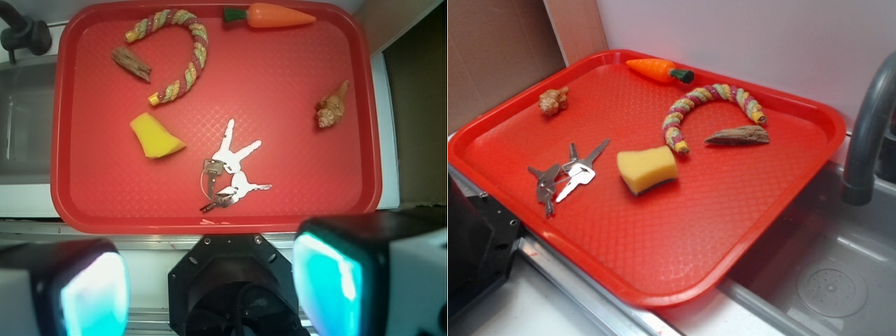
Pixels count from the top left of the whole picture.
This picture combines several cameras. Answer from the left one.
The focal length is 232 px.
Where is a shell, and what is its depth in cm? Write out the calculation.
Pixel: (332, 108)
Edges: (319, 102), (345, 106)
Size in pixels = sqrt((345 - 319)^2 + (106 - 102)^2) = 26 px
Actual size: about 3.6 cm
Depth = focal length * actual size / size in pixels = 232 * 3.6 / 26 = 32.1 cm
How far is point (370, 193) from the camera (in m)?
0.302
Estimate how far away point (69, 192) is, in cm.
30.7
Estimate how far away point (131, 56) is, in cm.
31.5
